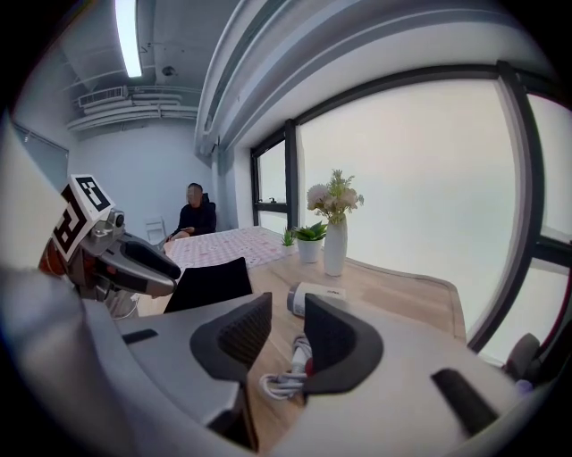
Query: What's the depth of point (287,167) in this frame?
Result: 4.1 ft
Query: Depth to point (197,198), please.
Result: 5.1 ft
Query: What's the length of the vector from point (355,276) to point (171,198)?
Result: 10.1 ft
Query: Range to point (198,142)?
Result: 5.8 ft
Query: How much is the distance from point (197,198) to point (198,142)?
Result: 3.6 ft
Query: Report the point-to-point distance between point (287,167) and point (189,195).
Result: 4.3 ft
